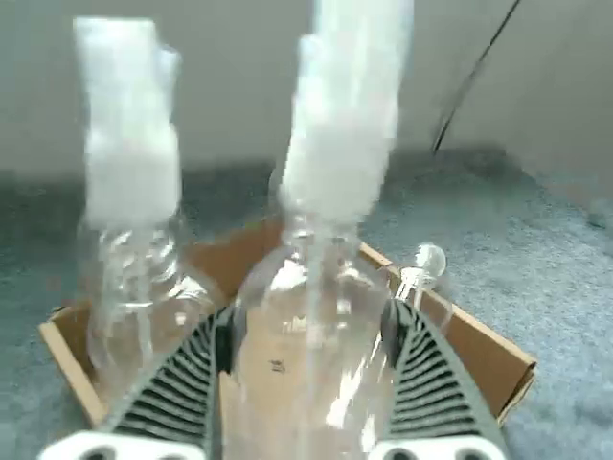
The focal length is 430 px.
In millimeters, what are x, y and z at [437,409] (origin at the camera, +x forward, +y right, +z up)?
(86, 24, -36)

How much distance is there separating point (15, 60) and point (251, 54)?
185 mm

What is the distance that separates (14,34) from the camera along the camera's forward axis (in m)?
0.325

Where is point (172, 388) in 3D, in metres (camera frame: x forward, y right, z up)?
(0.091, -0.030, -0.033)

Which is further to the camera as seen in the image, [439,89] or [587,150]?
[587,150]

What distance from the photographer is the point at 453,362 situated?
0.098m

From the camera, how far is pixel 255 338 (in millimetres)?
110

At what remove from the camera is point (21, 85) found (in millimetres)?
350

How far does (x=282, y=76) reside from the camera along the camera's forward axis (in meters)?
0.402

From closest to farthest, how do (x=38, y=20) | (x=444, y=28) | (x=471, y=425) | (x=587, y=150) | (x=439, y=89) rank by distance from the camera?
(x=471, y=425) → (x=38, y=20) → (x=444, y=28) → (x=439, y=89) → (x=587, y=150)

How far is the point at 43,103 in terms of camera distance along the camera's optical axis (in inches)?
14.33

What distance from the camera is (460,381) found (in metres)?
0.092

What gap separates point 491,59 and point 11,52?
453mm

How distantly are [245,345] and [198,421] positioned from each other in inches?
1.10

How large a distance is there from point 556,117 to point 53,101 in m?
0.569

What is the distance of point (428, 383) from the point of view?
0.093m

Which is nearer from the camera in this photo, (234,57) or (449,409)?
(449,409)

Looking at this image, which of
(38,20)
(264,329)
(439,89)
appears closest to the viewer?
(264,329)

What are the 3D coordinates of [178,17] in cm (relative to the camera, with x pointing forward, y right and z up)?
(34.4, -11.0, 16.9)

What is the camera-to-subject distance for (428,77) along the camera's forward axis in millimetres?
462

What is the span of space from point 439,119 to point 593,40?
0.202 meters

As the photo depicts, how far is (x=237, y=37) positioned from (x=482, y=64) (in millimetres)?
270
